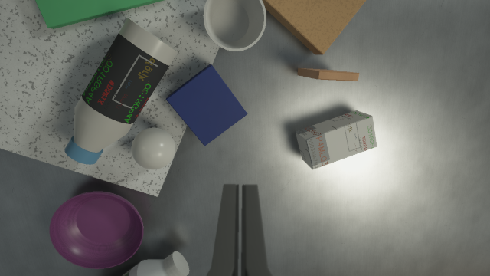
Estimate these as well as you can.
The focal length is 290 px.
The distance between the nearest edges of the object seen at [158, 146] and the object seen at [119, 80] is 0.3 inches.
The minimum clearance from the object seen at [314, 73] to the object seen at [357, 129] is 1.9 inches.
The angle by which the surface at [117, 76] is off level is 11 deg.
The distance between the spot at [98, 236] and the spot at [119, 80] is 7.7 inches.
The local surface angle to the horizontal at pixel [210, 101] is 0 deg.
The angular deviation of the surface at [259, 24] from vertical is 9 deg.
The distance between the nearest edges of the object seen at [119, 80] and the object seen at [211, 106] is 0.5 inches.
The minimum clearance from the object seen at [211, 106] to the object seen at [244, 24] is 0.7 inches.
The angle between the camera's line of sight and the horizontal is 71 deg.
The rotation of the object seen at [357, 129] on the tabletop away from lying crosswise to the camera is 17 deg.
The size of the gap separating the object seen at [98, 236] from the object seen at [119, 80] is 1.4 inches.
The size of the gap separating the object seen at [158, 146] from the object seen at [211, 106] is 0.8 inches.
